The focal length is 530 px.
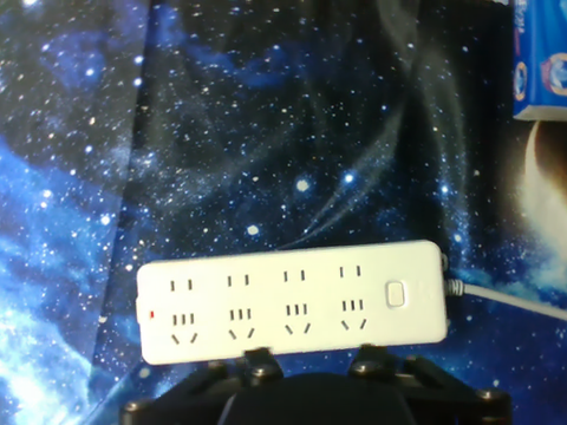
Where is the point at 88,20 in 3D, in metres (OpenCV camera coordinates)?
(-0.156, -0.154, 0.442)

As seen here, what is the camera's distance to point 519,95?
0.40 meters

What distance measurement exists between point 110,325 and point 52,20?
0.813 ft

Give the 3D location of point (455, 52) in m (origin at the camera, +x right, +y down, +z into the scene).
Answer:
(0.137, -0.128, 0.417)

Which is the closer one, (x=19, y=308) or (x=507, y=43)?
(x=507, y=43)

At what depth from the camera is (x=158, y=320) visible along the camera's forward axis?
0.40 m

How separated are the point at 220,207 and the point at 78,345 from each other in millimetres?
155

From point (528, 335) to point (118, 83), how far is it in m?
0.38

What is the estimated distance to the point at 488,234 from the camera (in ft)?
1.36

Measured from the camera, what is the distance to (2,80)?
0.45 m

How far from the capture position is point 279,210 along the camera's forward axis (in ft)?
1.40

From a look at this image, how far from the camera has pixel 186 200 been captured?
434 millimetres

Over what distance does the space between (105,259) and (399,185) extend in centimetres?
24.1

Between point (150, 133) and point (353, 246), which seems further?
point (150, 133)

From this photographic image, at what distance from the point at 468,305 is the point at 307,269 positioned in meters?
0.13

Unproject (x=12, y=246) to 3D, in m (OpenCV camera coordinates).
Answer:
(-0.214, 0.027, 0.443)

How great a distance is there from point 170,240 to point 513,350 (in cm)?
28.5

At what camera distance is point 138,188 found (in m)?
0.44

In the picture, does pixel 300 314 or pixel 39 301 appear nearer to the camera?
pixel 300 314

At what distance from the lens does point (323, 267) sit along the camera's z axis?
1.302 ft

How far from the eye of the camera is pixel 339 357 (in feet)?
1.38
